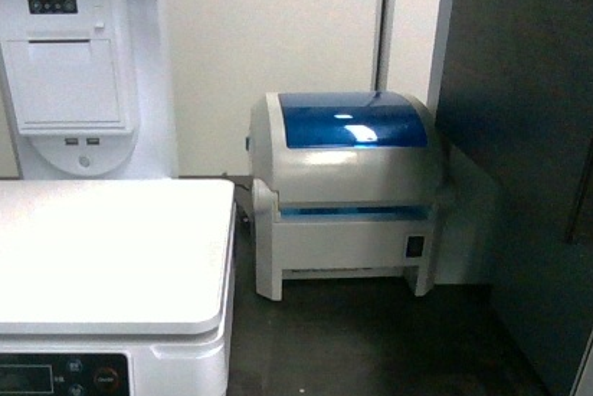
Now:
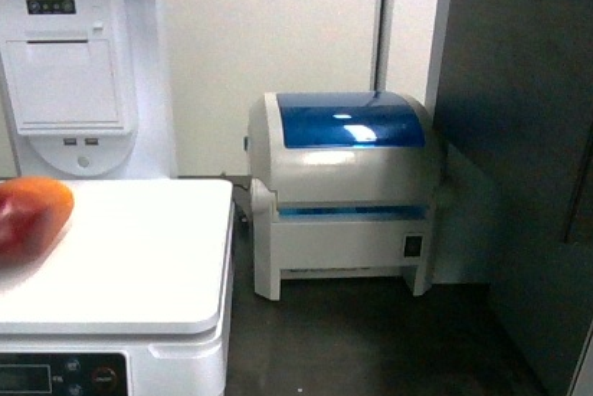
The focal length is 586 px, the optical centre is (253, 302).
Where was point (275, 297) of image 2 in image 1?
[277, 297]
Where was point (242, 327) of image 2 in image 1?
[244, 327]
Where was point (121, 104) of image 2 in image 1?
[123, 104]
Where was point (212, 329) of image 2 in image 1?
[214, 329]
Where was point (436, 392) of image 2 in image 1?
[438, 393]
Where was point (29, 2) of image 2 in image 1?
[31, 1]
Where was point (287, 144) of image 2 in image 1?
[289, 144]
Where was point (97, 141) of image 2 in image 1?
[98, 141]
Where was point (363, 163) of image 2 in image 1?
[365, 163]
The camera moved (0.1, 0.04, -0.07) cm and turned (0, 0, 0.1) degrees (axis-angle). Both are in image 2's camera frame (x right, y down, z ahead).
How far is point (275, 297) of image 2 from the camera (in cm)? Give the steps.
Match in image 1: (277, 297)
Lens distortion: small
With the camera's turn undone = (277, 297) rotated by (0, 0, -0.1) degrees = (277, 297)
Disparity in x = 277 - 275 = 2 px, too small to triangulate
Depth by eye ≈ 56.3 cm
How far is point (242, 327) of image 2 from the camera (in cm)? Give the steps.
Match in image 1: (244, 327)
Lens distortion: small
With the camera's turn undone = (244, 327) rotated by (0, 0, -0.1) degrees = (244, 327)
Disparity in x = 244 - 242 = 2 px, too small to triangulate
Depth by eye ≈ 52.5 cm
